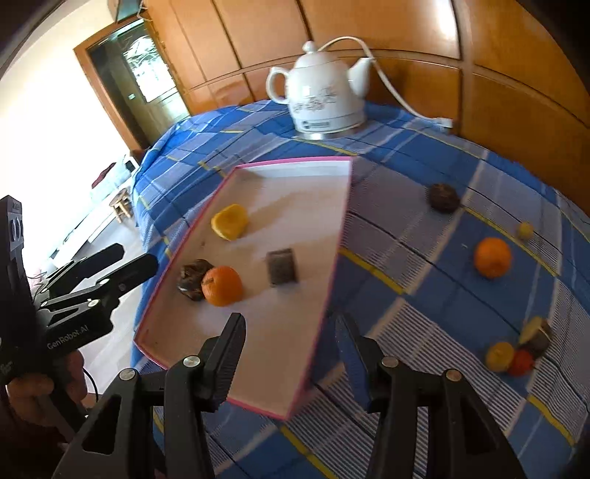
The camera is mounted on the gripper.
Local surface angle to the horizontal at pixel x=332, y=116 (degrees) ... 87
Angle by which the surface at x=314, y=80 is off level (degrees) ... 59
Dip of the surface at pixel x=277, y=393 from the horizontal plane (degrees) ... 1
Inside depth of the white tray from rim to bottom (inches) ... 1
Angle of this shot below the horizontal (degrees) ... 48
